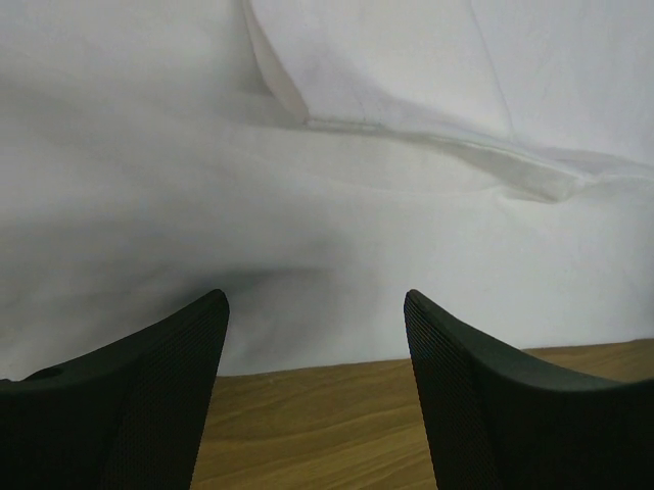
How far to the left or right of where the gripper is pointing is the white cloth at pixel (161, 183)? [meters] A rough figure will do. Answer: Probably 0.05 meters to the left.
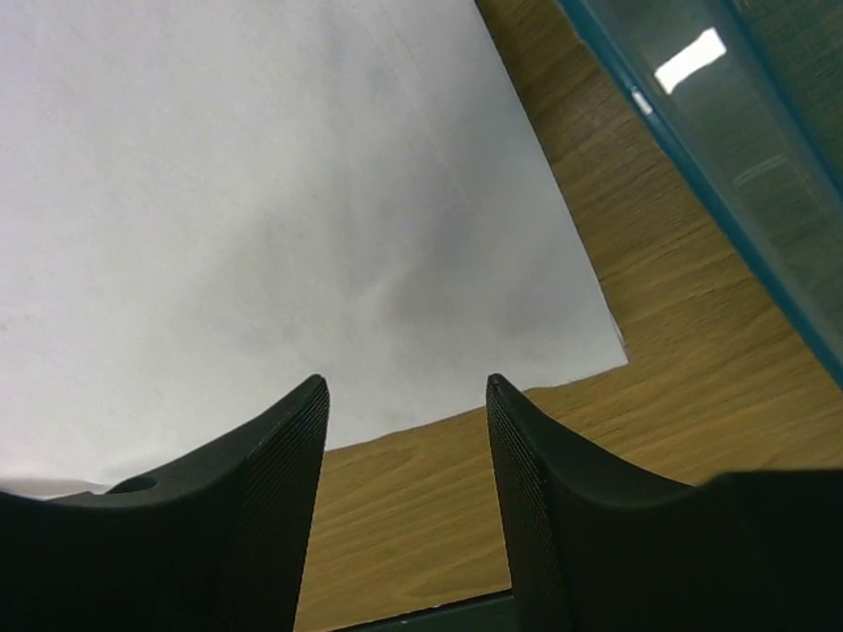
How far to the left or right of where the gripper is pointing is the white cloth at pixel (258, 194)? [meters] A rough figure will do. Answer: Probably 0.04 meters to the left.
